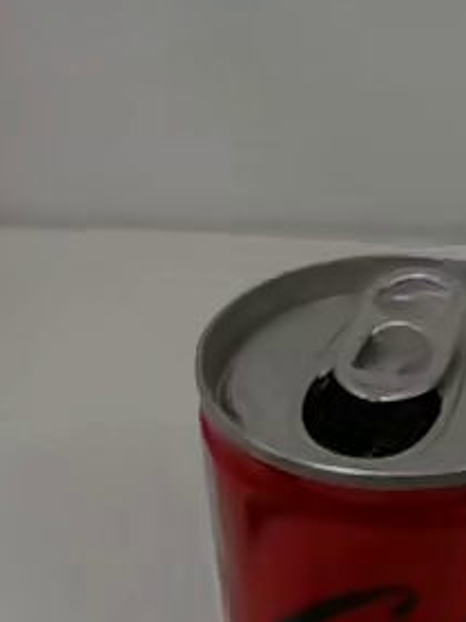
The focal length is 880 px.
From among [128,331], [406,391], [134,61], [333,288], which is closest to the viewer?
[406,391]

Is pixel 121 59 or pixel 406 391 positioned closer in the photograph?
pixel 406 391

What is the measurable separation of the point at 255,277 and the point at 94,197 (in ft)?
0.31

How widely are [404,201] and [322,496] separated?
0.29m

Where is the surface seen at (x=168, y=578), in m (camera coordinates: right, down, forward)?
(-0.016, 0.067, 0.216)

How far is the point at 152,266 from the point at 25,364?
3.14 inches

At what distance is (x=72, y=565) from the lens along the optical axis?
0.22 meters

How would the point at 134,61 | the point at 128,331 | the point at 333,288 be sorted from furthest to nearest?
the point at 134,61 → the point at 128,331 → the point at 333,288

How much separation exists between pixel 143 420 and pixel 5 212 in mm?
180

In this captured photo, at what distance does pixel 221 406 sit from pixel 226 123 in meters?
0.28

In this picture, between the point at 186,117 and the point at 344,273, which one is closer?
the point at 344,273

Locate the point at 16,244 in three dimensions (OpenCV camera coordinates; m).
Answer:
(-0.093, -0.028, 0.399)

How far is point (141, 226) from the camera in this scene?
0.41 metres

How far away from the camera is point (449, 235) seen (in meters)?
0.37

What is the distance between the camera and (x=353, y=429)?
108 mm

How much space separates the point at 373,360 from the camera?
11.7 centimetres

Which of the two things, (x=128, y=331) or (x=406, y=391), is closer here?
(x=406, y=391)

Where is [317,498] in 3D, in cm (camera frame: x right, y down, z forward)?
(1.0, 2.2, 9.9)

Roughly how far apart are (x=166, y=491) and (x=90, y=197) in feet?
0.64

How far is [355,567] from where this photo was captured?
0.335 ft

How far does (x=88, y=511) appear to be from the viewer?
0.24 metres

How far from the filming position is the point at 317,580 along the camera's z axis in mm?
105

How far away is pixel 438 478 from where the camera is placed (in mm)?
95
